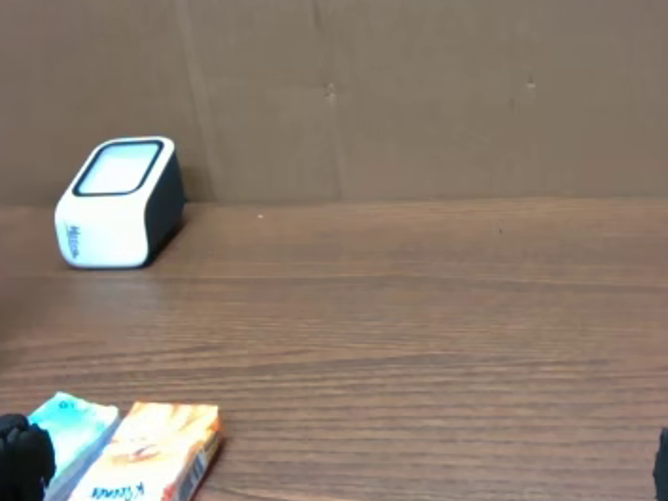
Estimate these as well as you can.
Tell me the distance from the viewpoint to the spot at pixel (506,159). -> 23.5 inches
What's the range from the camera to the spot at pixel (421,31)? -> 22.0 inches
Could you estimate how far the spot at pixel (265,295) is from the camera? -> 19.8 inches
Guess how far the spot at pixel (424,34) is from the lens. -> 22.0 inches
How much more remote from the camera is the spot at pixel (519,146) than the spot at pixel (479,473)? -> 10.6 inches
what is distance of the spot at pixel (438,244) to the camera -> 21.3 inches
